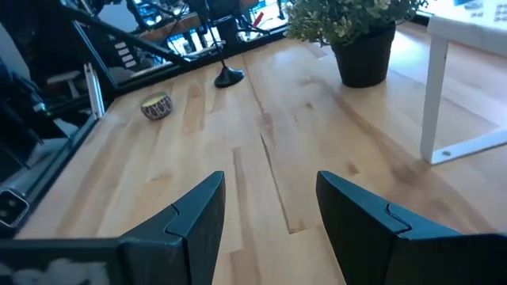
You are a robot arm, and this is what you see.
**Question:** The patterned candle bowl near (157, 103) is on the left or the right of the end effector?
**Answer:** Easy: left.

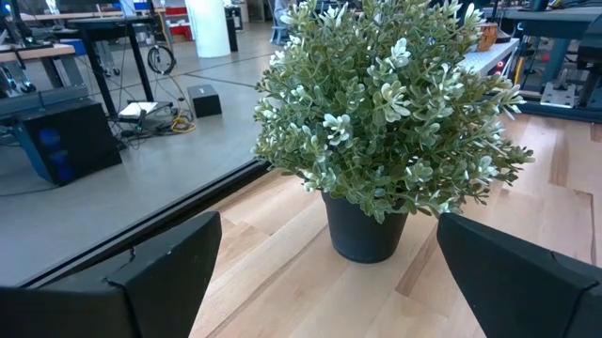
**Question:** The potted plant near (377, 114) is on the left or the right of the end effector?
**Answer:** Easy: right.

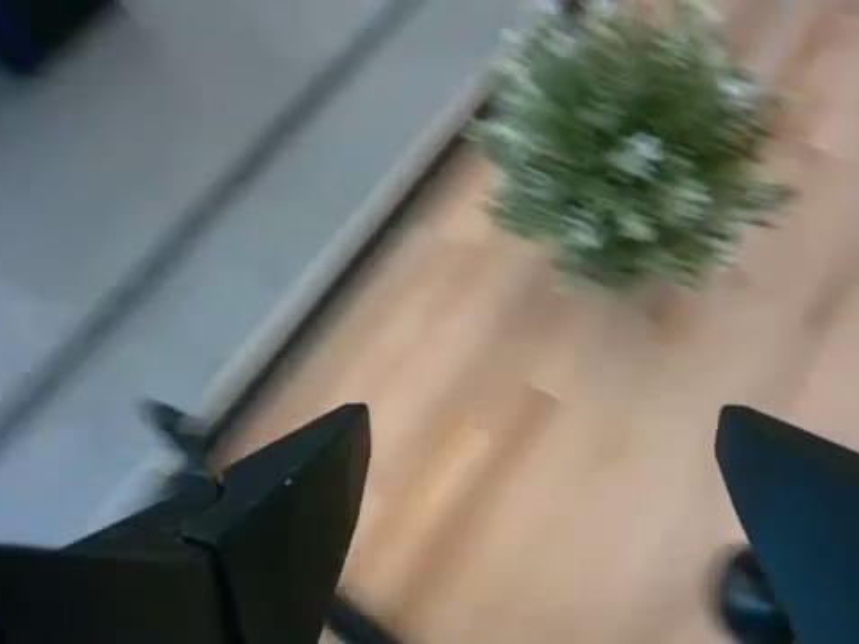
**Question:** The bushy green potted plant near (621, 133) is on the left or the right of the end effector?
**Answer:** Easy: right.

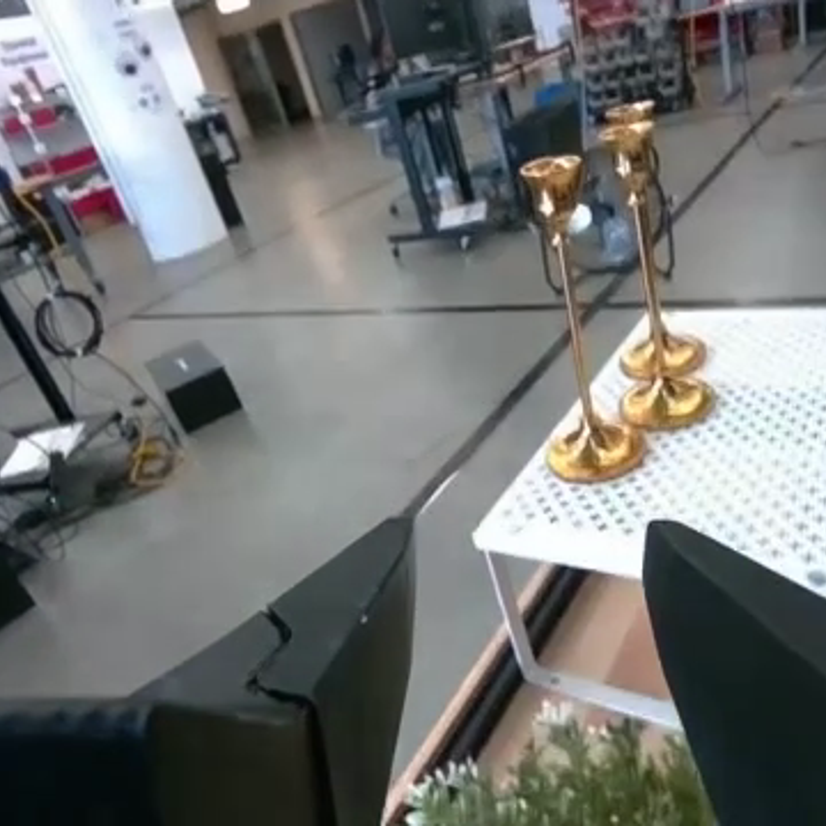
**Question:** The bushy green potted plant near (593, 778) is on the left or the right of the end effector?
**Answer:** Easy: right.

